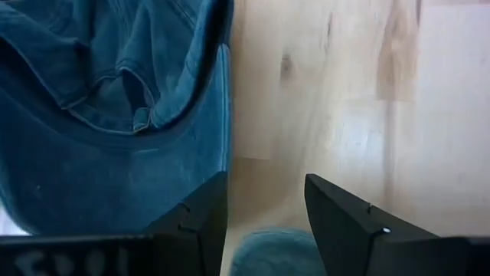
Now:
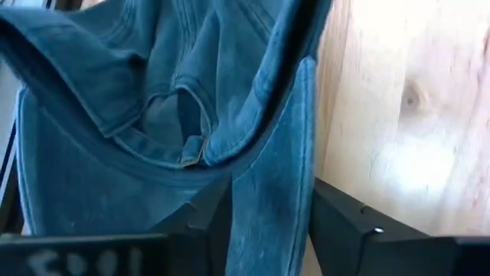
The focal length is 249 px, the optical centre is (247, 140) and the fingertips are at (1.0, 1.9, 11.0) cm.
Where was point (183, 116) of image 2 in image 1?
[129, 92]
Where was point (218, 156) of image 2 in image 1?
[165, 119]
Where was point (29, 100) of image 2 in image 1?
out of view
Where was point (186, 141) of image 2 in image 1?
[135, 112]
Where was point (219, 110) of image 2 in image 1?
[159, 84]
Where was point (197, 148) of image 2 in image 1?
[145, 116]
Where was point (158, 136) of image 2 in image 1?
[109, 110]
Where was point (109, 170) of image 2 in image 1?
[69, 140]
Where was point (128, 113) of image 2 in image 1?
[79, 91]
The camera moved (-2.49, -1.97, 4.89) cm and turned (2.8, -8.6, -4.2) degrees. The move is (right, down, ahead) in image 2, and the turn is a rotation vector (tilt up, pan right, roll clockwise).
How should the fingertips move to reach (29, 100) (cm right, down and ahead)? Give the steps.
Same point in image 1: out of view, so can't triangulate
Depth ≈ 12.6 cm
Right of the camera ≈ -11.2 cm
Down from the camera ≈ -2.0 cm
Offset = (right, down, depth) - fingertips = (-11.2, -2.0, 12.6) - (1.0, 1.9, 11.0) = (-12.2, -3.9, 1.6) cm
Between the fingers? no
